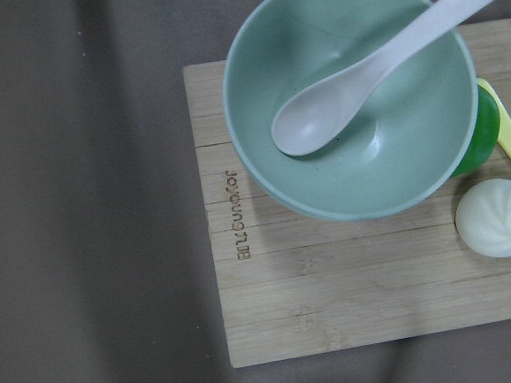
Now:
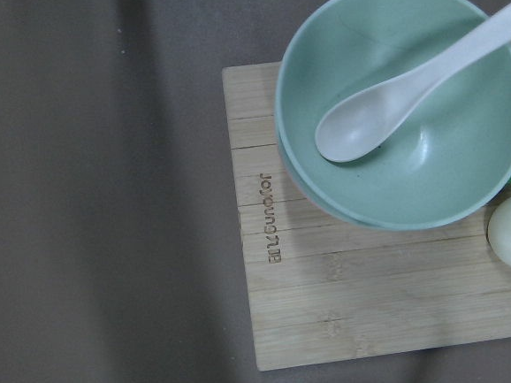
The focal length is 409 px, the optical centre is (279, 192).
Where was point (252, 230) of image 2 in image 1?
[220, 228]
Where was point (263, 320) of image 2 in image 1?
[235, 317]
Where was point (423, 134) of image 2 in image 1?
[380, 123]
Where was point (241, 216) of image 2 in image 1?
[209, 214]
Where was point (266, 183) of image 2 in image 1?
[232, 180]
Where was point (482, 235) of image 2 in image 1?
[450, 224]
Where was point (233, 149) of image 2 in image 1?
[198, 147]
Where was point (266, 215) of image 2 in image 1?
[233, 212]
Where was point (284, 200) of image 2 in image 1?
[250, 196]
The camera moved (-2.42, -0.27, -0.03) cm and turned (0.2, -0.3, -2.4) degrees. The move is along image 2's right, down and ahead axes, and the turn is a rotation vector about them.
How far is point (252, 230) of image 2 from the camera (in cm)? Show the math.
Match in image 1: (220, 228)
Lens distortion: small
With the camera's turn undone = (220, 228) rotated by (-0.2, 0.3, 2.4) degrees = (221, 227)
Disparity in x = 221 - 252 = -31 px
Pixels from centre = 221 - 279 = -58 px
Depth = (focal length · move right - pixels from centre · move ahead) / disparity = (409 · (-2.42) - (-58) · (-0.03)) / (-31) = (-989.78 - 1.74) / (-31) = -991.52 / (-31) = 32.0 cm
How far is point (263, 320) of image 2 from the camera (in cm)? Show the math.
Match in image 1: (235, 317)
Lens distortion: small
With the camera's turn undone = (235, 317) rotated by (-0.2, 0.3, 2.4) degrees = (232, 317)
Disparity in x = 232 - 263 = -31 px
Pixels from centre = 232 - 279 = -47 px
Depth = (focal length · move right - pixels from centre · move ahead) / disparity = (409 · (-2.42) - (-47) · (-0.03)) / (-31) = (-989.78 - 1.41) / (-31) = -991.19 / (-31) = 32.0 cm
